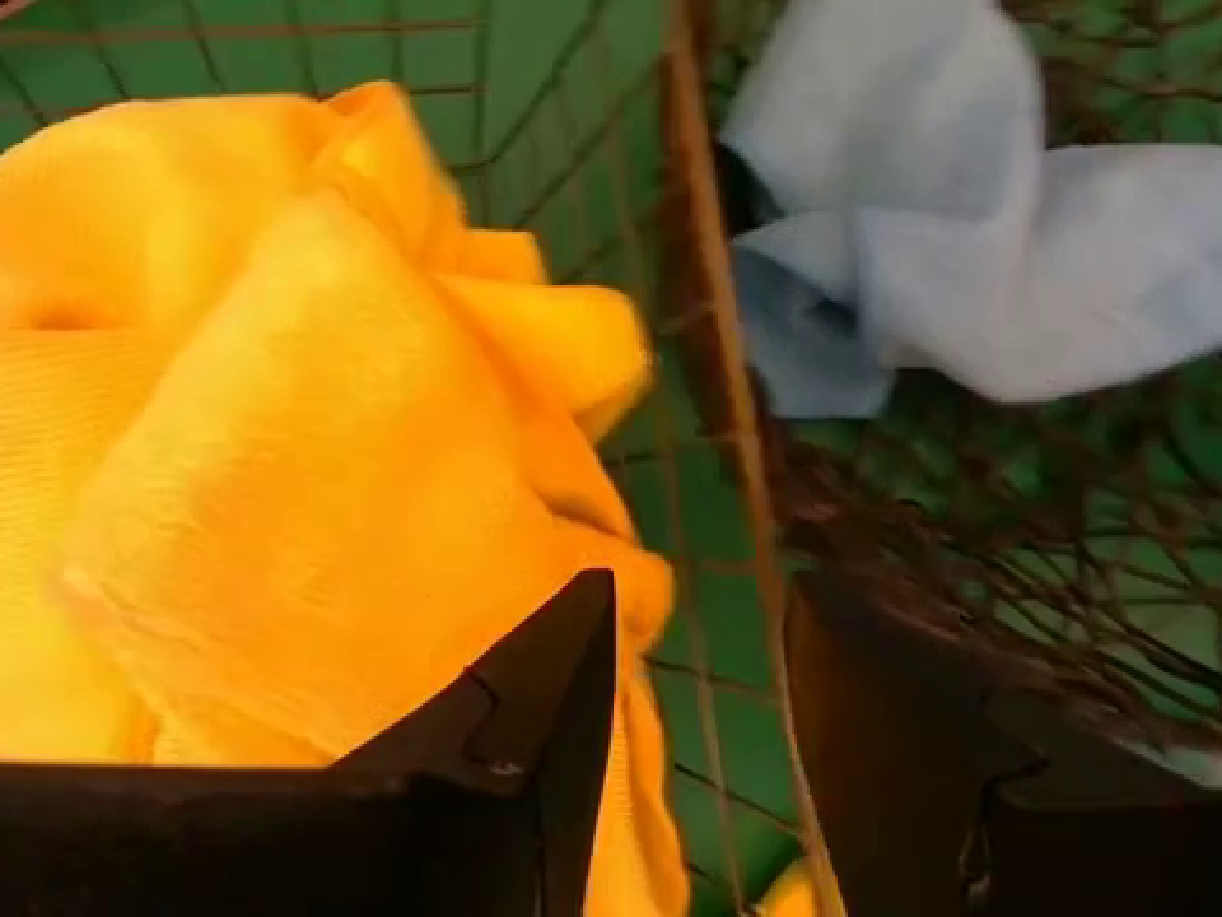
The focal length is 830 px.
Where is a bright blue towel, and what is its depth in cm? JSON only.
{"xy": [963, 253], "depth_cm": 24.2}
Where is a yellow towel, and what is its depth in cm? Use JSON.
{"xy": [199, 403], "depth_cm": 14.3}
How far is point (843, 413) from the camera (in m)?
0.30
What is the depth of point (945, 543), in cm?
31.4
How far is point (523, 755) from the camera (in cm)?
6.0
